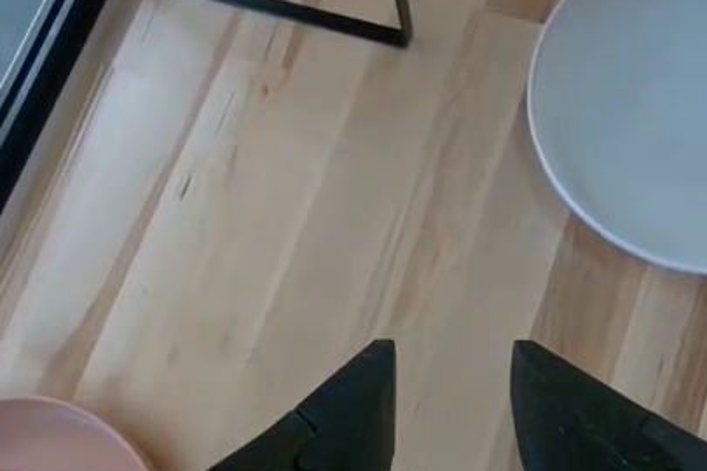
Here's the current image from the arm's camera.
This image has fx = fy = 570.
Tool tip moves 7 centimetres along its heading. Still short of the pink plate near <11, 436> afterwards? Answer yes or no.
yes

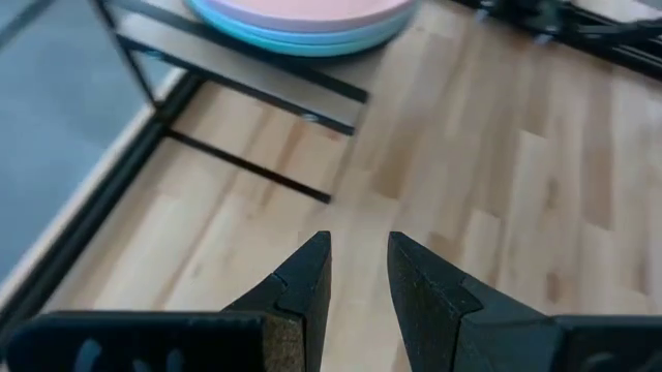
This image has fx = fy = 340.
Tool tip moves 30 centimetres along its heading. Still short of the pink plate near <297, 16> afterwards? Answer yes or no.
no

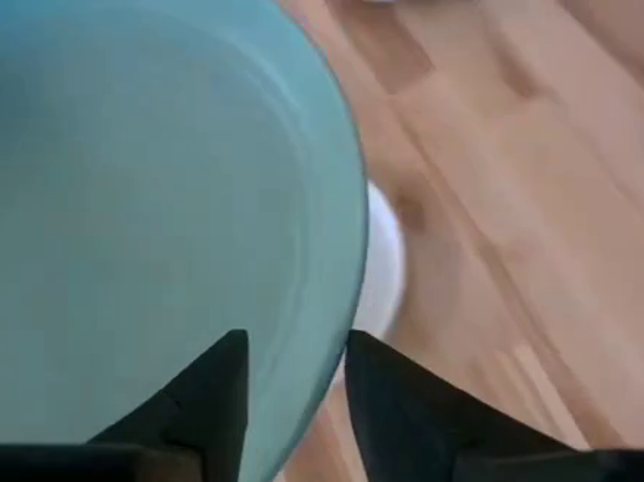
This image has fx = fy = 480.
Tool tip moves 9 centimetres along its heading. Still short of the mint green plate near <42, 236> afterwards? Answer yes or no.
no

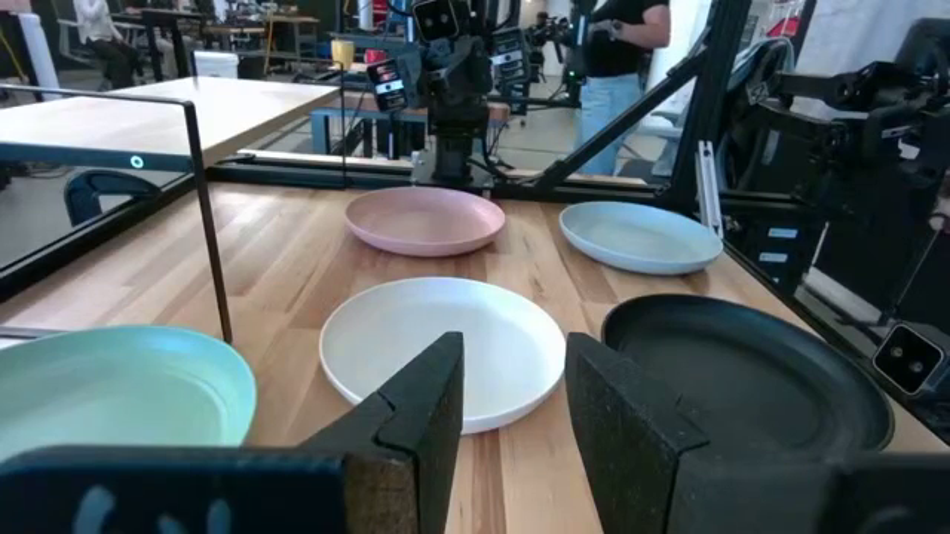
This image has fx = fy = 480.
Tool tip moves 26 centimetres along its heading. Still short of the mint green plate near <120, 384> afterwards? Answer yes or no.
no

